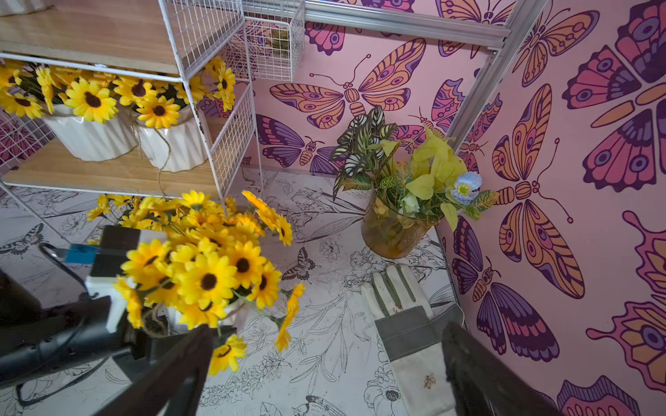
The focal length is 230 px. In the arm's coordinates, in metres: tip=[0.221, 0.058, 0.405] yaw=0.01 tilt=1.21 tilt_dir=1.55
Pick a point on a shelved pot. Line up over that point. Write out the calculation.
Shelved pot: pixel (95, 142)
Spot straight below the gripper: (312, 411)
Gap right in the picture ~ -0.320 m
Gap up in the picture ~ 0.252 m
Picture right, in the arm's axes = (cos(yaw), sin(yaw)) = (cos(0.01), sin(0.01)) = (1.000, 0.010)
Picture up, in the arm's axes = (-sin(yaw), cos(yaw)) = (-0.010, 1.000)
Move = gap right * picture right + gap up * picture up = -0.320 * (1.000, 0.010) + 0.252 * (-0.010, 1.000) = (-0.323, 0.249) m
Goal = tip + move = (0.221, 0.058) + (-0.323, 0.249) = (-0.102, 0.307) m
Length of the move = sqrt((-0.323)**2 + 0.249**2) = 0.408 m
Lined up before the move (within 0.02 m)? 0.408 >= 0.02, so no
